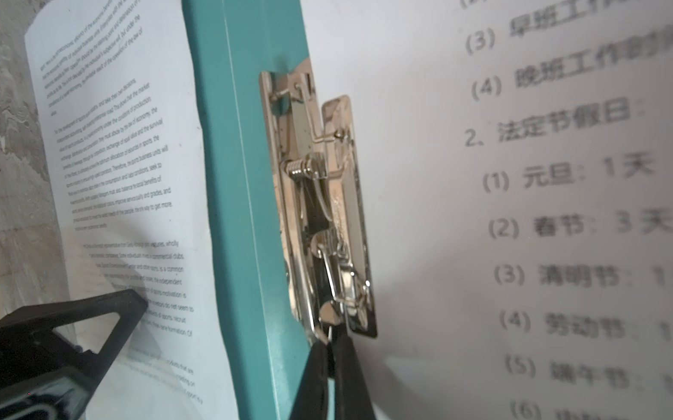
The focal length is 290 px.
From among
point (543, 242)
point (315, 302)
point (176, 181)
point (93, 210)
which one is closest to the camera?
point (543, 242)

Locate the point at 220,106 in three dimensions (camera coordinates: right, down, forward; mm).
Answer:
(-48, -40, 113)

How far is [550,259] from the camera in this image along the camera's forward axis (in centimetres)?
6.6

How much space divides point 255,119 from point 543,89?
87 millimetres

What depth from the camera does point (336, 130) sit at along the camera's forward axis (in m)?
0.09

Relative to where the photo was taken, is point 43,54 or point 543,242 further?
point 43,54

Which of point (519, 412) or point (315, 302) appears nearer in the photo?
point (519, 412)

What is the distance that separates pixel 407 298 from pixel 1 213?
0.49 m

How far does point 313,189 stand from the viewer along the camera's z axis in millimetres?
93

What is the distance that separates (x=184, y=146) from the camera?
0.416ft

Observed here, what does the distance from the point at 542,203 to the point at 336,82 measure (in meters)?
0.06

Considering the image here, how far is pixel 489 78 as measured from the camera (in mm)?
66

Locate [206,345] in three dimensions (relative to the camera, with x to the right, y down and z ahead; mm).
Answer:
(-62, 60, 138)

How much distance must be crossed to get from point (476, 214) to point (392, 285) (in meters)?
0.03

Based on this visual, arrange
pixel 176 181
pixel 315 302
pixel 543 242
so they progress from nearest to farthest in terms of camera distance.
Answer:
pixel 543 242 → pixel 315 302 → pixel 176 181

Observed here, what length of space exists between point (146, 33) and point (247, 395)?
164mm

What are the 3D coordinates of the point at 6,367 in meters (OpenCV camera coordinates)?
(-0.173, 0.077, 0.146)

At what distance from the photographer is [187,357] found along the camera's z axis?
14.7 cm

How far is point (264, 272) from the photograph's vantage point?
0.372ft

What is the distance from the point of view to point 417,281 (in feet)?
0.27

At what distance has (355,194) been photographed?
8.6 centimetres

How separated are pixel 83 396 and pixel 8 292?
0.41 metres

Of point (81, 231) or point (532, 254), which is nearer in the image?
point (532, 254)
